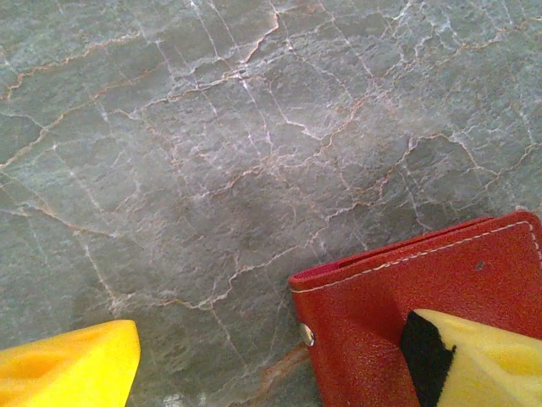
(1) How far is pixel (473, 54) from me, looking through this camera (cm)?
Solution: 11 centimeters.
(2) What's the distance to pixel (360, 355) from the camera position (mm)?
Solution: 91 millimeters.
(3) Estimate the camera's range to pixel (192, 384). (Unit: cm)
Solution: 10 centimeters.
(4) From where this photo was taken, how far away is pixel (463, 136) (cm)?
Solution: 11 centimeters.
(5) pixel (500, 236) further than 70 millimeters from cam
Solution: Yes.
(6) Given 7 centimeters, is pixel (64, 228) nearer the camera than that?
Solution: No.
